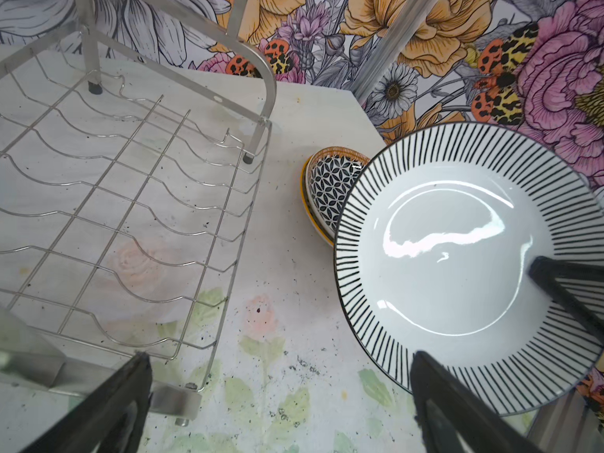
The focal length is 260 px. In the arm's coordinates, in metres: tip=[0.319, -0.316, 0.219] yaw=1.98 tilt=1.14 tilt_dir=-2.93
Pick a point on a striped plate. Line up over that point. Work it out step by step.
Striped plate: pixel (465, 200)
Going straight down, the gripper lands at: (195, 404)
Offset right in the image ~ 0.174 m
Offset up in the image ~ 0.130 m
Image right, in the arm's axes = (cos(yaw), sin(yaw)) = (cos(1.98), sin(1.98)) = (-0.398, 0.917)
Image up, in the arm's axes = (-sin(yaw), cos(yaw)) = (-0.917, -0.398)
Move = offset right * image right + offset up * image up = 0.174 * (-0.398, 0.917) + 0.130 * (-0.917, -0.398) = (-0.188, 0.108) m
Target = tip + move = (0.319, -0.316) + (-0.188, 0.108) = (0.131, -0.208) m
Distance to move = sqrt((-0.188)**2 + 0.108**2) = 0.217 m
Already lined up (within 0.02 m)? 0.217 >= 0.02, so no
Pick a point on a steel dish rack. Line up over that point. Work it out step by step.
Steel dish rack: pixel (87, 210)
Going straight down, the gripper lands at: (195, 404)
Offset right in the image ~ -0.144 m
Offset up in the image ~ 0.165 m
Image right, in the arm's axes = (cos(yaw), sin(yaw)) = (cos(1.98), sin(1.98)) = (-0.398, 0.917)
Image up, in the arm's axes = (-sin(yaw), cos(yaw)) = (-0.917, -0.398)
Move = offset right * image right + offset up * image up = -0.144 * (-0.398, 0.917) + 0.165 * (-0.917, -0.398) = (-0.094, -0.198) m
Target = tip + move = (0.319, -0.316) + (-0.094, -0.198) = (0.225, -0.514) m
Distance to move = sqrt((-0.094)**2 + (-0.198)**2) = 0.219 m
Already lined up (within 0.02 m)? 0.219 >= 0.02, so no
